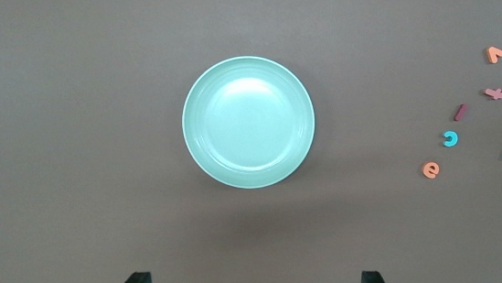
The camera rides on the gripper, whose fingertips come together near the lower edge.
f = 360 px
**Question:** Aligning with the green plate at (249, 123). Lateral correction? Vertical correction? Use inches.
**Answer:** 1.5 inches to the left; 2.4 inches up

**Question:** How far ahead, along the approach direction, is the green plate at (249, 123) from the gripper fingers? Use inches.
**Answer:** 15.4 inches

